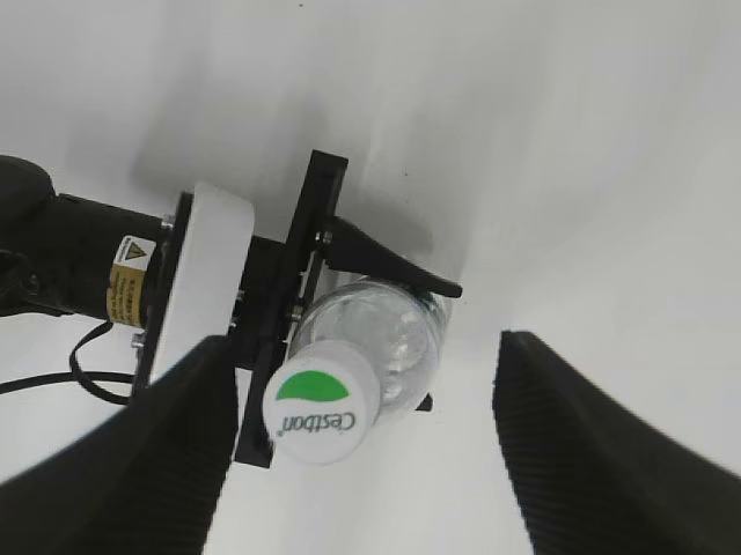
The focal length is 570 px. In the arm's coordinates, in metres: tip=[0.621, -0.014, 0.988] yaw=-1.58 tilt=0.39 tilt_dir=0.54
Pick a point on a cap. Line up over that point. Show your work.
Cap: at (321, 404)
Spot straight below the gripper: (427, 279)
Gap right in the image ≈ -0.017 m
Gap up in the image ≈ -0.016 m
Image right, in the arm's axes = (cos(yaw), sin(yaw)) = (cos(-1.58), sin(-1.58)) = (-0.009, -1.000)
Image up, in the arm's axes = (-sin(yaw), cos(yaw)) = (1.000, -0.009)
Move = gap right × image right + gap up × image up = -0.017 × (-0.009, -1.000) + (-0.016) × (1.000, -0.009) = (-0.016, 0.017) m
New position = tip + move = (0.621, -0.014) + (-0.016, 0.017) = (0.605, 0.003) m
Distance to move = √((-0.016)² + 0.017²) = 0.023 m
Already lined up (within 0.02 m)? 0.023 ≥ 0.02, so no
